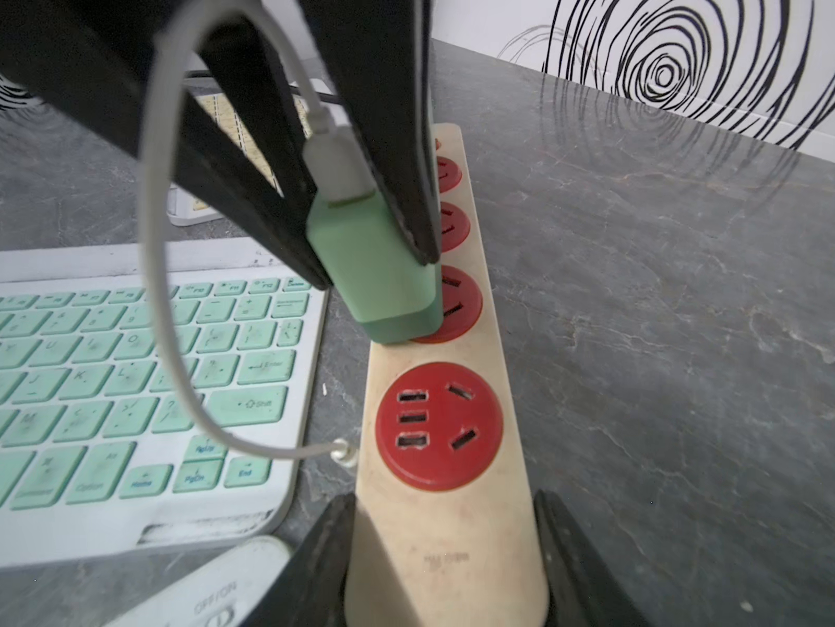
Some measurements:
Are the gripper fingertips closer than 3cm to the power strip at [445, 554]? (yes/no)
Yes.

